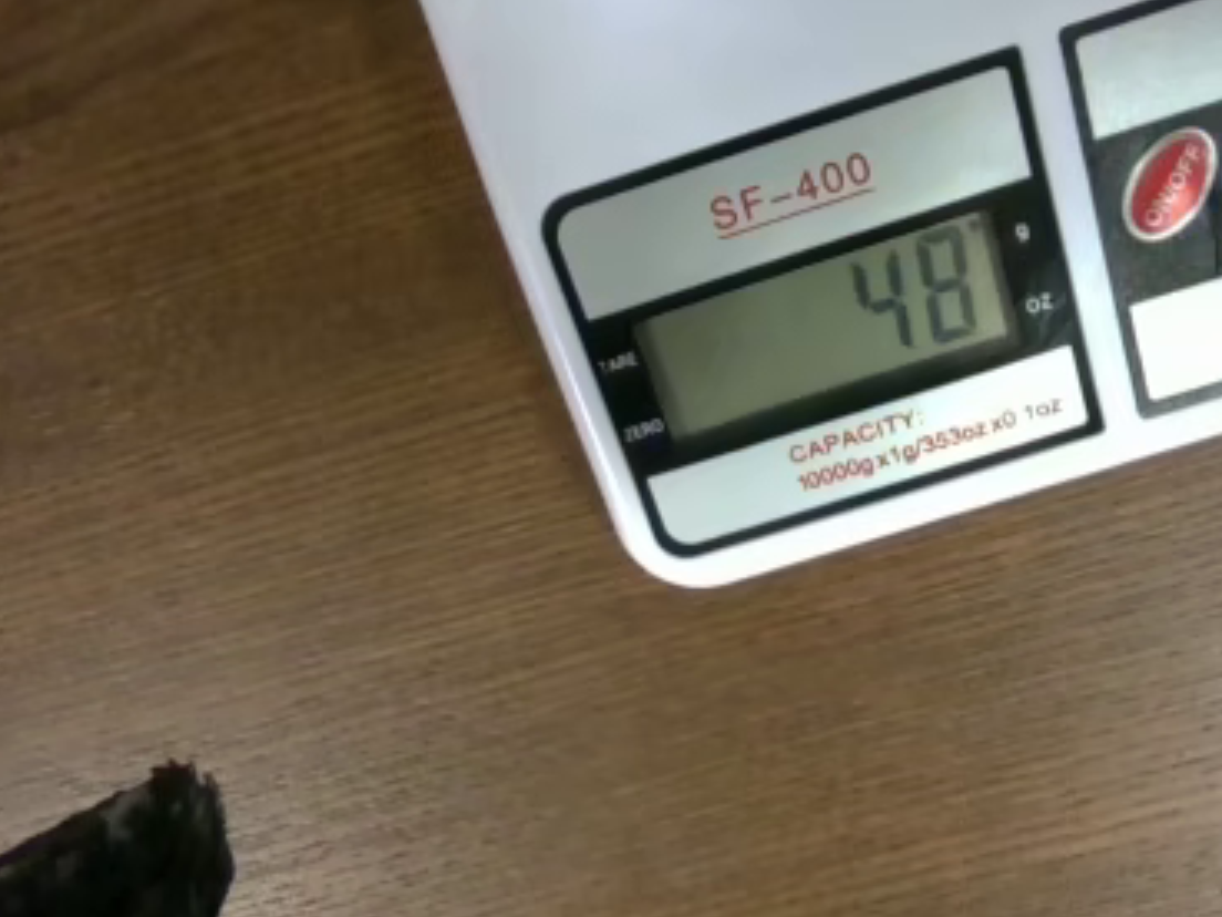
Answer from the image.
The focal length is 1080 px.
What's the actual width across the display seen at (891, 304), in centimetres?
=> Maybe 1.8 cm.
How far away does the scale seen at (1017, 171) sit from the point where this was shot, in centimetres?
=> Depth: 14.8 cm.
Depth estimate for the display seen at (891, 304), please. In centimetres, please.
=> 15.3 cm from the camera.
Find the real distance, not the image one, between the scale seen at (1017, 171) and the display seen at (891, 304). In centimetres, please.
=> My estimate is 2.5 cm.
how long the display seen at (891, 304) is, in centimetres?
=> Around 5.1 cm, longest side.
